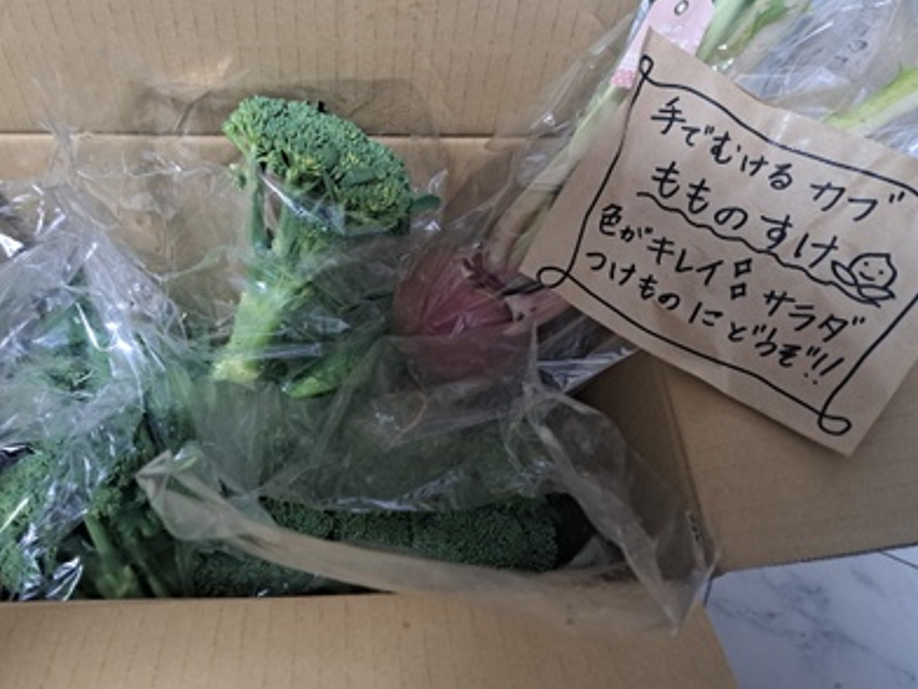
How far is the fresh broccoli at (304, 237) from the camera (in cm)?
38.0
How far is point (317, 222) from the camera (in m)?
0.333
